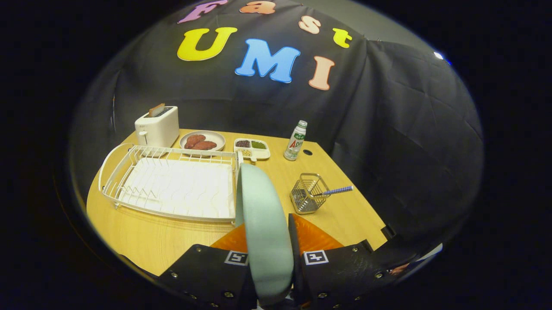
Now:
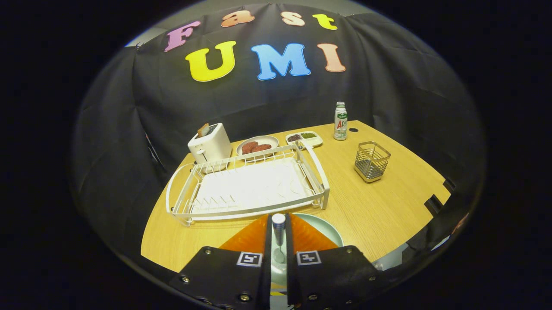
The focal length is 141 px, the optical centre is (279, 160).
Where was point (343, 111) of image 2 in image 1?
[302, 132]
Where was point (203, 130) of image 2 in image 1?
[156, 110]
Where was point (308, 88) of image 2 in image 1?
[279, 96]
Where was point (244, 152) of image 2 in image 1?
[187, 144]
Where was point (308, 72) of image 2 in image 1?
[289, 80]
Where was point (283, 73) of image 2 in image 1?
[262, 73]
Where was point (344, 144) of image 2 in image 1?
[291, 165]
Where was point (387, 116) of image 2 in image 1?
[349, 145]
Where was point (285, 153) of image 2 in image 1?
[223, 159]
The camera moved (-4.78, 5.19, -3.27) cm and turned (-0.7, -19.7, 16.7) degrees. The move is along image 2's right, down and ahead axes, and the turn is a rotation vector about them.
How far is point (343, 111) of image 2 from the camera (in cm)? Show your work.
Same point in image 1: (302, 132)
Lens distortion: too large to triangulate
Depth by eye ~ 52.9 cm
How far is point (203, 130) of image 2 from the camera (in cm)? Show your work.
Same point in image 1: (156, 110)
Lens distortion: too large to triangulate
Depth by eye ~ 53.5 cm
